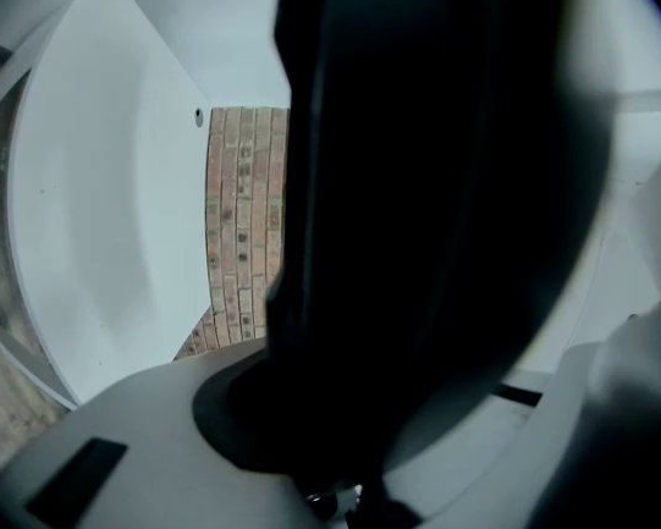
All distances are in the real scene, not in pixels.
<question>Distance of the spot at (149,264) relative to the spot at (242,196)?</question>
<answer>around 29.2 cm</answer>
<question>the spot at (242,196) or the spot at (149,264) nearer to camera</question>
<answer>the spot at (149,264)</answer>
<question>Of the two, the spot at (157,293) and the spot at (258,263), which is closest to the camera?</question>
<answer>the spot at (157,293)</answer>
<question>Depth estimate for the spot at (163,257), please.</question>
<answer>around 35.7 cm</answer>
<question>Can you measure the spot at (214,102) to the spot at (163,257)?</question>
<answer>around 42.8 cm</answer>
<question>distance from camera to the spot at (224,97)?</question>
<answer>around 31.9 cm</answer>
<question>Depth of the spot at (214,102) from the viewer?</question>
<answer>around 32.1 cm</answer>
